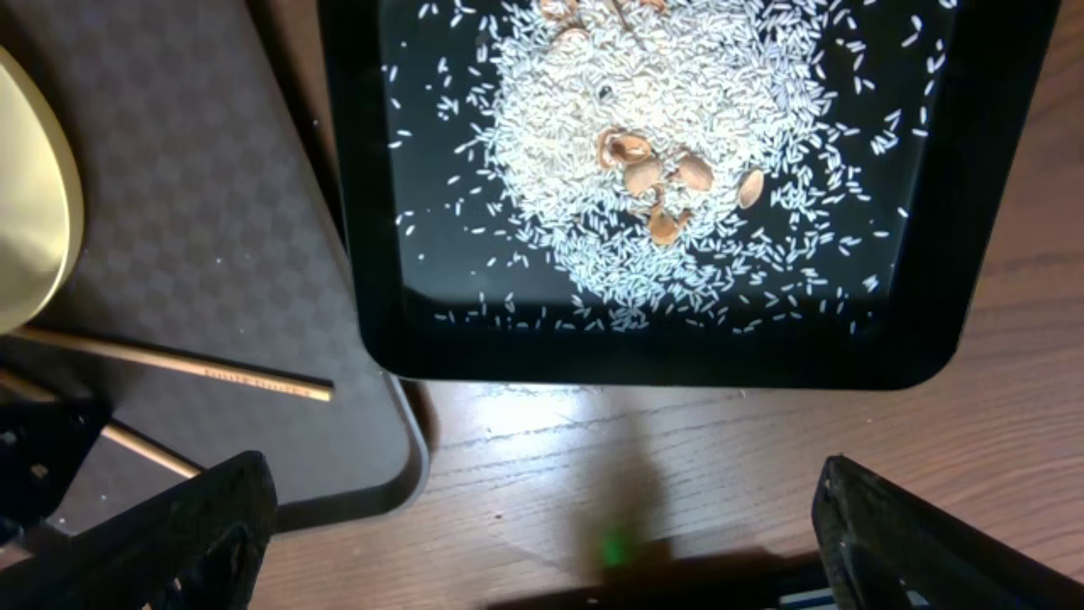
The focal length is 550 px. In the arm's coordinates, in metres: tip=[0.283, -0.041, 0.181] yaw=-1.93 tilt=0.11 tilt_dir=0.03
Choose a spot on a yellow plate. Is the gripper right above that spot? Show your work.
Yellow plate: at (39, 175)
Where the gripper would land: (555, 249)
Gap right in the image ≈ -0.263 m
Gap up in the image ≈ 0.035 m
Image right, in the arm's axes = (cos(yaw), sin(yaw)) = (cos(-1.93), sin(-1.93)) = (-0.352, -0.936)
Image up, in the arm's axes = (-sin(yaw), cos(yaw)) = (0.936, -0.352)
Move = gap right × image right + gap up × image up = -0.263 × (-0.352, -0.936) + 0.035 × (0.936, -0.352) = (0.125, 0.234) m
New position = tip + move = (0.283, -0.041) + (0.125, 0.234) = (0.408, 0.193) m
Distance to move = √(0.125² + 0.234²) = 0.265 m
Lined up (within 0.02 m)? 0.265 ≥ 0.02, so no
